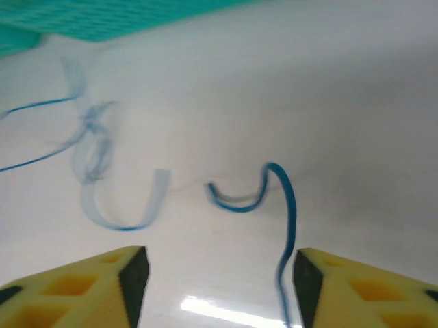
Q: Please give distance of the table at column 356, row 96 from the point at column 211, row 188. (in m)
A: roughly 0.096 m
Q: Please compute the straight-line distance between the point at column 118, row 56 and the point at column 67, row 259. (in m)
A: roughly 0.176 m
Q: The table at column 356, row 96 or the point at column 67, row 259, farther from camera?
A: the point at column 67, row 259
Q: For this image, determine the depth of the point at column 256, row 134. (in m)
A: roughly 0.159 m
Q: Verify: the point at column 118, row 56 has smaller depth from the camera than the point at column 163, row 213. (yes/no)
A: no
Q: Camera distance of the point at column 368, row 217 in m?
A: roughly 0.130 m
